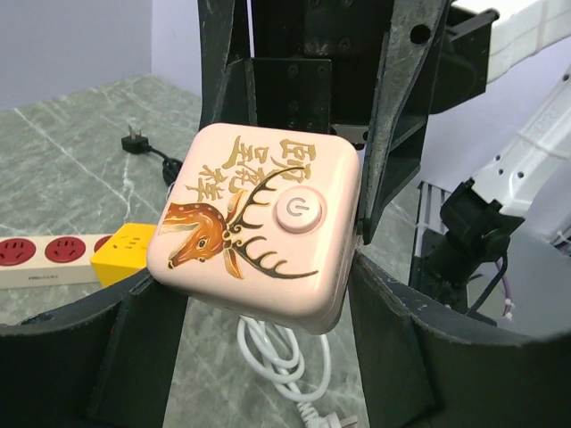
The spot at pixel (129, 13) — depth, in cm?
About 73.3 cm
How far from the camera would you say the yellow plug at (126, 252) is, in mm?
About 308 mm
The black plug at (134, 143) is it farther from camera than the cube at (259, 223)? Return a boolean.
True
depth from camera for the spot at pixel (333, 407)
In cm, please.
About 33.8 cm
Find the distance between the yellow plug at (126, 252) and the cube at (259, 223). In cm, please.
About 25.1 cm
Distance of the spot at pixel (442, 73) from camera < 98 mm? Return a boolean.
False
